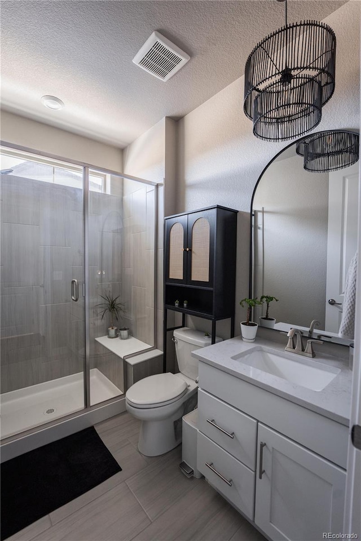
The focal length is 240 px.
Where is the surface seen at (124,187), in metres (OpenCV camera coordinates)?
(-0.53, -0.80, 2.33)

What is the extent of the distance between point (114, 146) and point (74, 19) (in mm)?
1578

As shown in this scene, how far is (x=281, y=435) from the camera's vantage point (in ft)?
3.33

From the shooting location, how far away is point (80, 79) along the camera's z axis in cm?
185

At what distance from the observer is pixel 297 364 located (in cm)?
135

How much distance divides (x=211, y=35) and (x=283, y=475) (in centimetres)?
235

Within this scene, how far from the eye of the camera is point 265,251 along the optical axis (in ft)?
5.51

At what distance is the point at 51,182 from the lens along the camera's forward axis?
1966 mm

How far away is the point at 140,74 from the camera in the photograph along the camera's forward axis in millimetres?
1798

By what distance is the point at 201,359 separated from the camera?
1374 mm

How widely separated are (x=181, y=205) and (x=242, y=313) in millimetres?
1208

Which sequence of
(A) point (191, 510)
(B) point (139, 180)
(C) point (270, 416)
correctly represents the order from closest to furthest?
(C) point (270, 416) < (A) point (191, 510) < (B) point (139, 180)

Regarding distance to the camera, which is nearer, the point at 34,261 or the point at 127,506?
the point at 127,506

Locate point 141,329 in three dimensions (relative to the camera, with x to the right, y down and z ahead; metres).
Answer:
(-0.40, 0.61, 2.50)

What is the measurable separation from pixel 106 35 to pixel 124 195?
3.66 ft

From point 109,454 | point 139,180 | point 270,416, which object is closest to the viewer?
point 270,416

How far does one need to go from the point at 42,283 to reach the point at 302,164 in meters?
2.12

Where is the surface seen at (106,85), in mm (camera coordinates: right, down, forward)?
(-585, -1461, 1917)

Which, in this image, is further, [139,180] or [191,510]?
[139,180]

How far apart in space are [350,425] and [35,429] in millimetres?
2087

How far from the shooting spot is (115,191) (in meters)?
2.27

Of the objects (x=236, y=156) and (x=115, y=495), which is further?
(x=236, y=156)

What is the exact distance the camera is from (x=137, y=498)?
1382 mm
